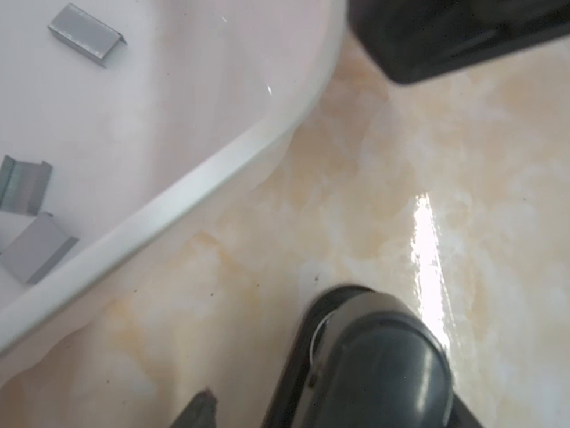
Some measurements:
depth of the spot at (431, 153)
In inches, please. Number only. 6.1
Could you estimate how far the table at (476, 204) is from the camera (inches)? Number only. 5.9
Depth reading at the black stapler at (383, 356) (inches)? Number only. 3.1
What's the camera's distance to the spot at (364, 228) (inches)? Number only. 5.8
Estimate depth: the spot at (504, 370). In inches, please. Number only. 5.4
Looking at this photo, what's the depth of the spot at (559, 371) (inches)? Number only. 5.4
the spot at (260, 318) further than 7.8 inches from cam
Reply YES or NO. NO
